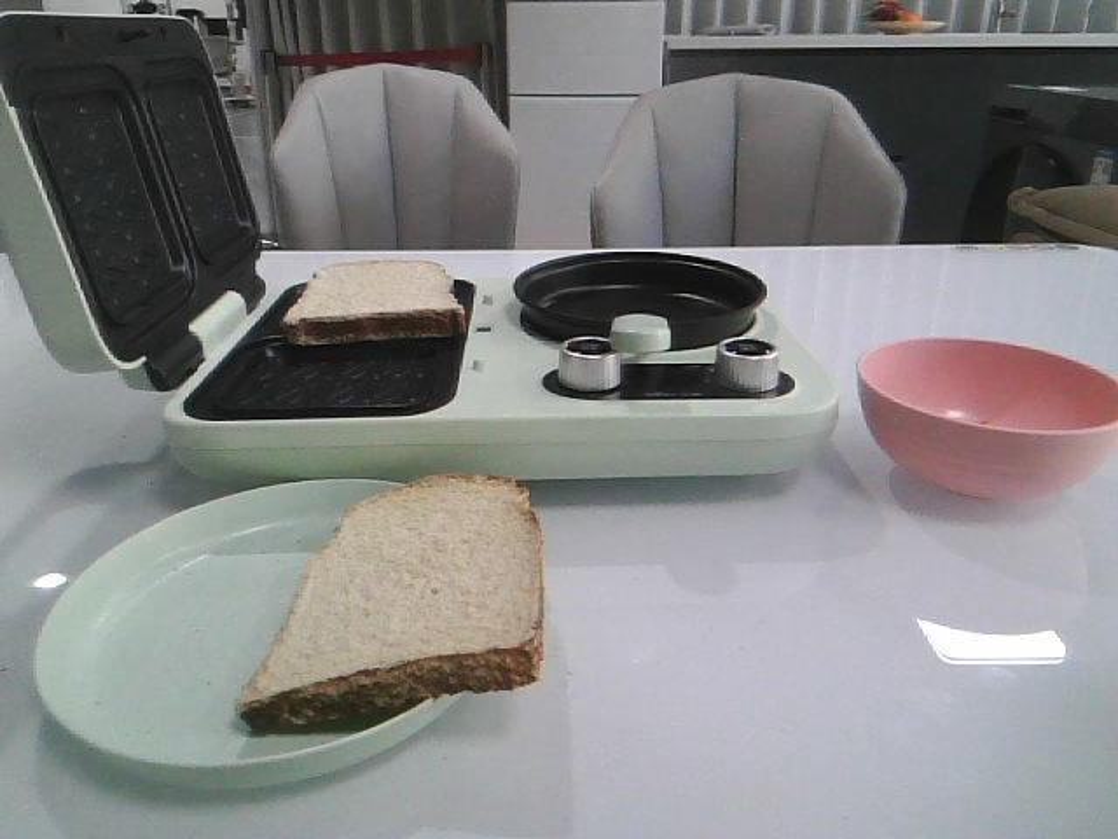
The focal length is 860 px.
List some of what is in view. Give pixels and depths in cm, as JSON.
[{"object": "pink bowl", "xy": [975, 416], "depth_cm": 51.9}, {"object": "beige cushion basket", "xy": [1087, 212], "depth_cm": 155.9}]
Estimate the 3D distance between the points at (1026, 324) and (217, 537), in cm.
67.0
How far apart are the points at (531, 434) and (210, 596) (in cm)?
16.4
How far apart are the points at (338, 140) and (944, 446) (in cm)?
157.0
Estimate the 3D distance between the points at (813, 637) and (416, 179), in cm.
160.1
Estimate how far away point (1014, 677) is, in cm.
34.0
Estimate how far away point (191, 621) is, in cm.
36.3
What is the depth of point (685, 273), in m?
0.626
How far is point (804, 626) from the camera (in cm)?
37.0
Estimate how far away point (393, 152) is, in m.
1.801
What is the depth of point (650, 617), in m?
0.377
